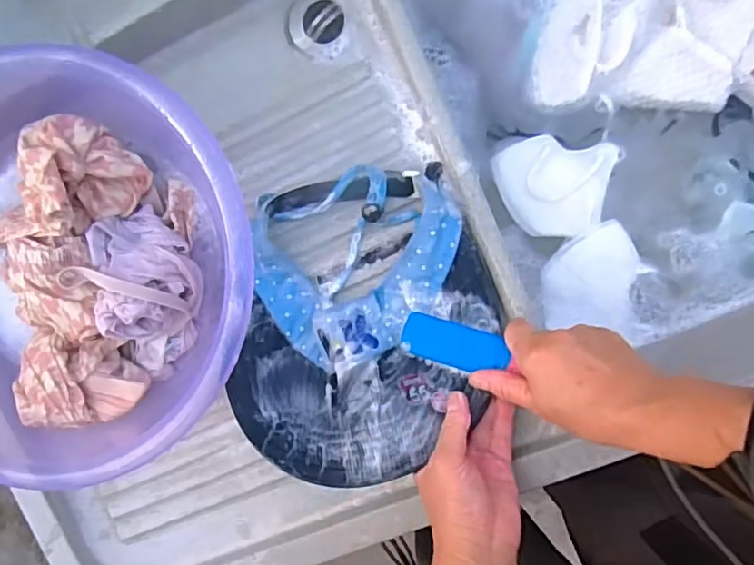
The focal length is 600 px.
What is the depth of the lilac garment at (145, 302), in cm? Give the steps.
Edge pixels: (105, 218), (168, 374)
Physical size ≈ 14.0 cm
Apparent size = sqrt((168 - 105)^2 + (374 - 218)^2) = 168 px
Depth = focal length * physical size / apparent size = 600 * 14.0 / 168 = 50.0 cm
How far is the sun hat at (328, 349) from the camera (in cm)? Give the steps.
Edge pixels: (365, 165), (365, 487)
Physical size ≈ 25.7 cm
Apparent size = 487 - 165 = 322 px
Depth = focal length * physical size / apparent size = 600 * 25.7 / 322 = 47.9 cm
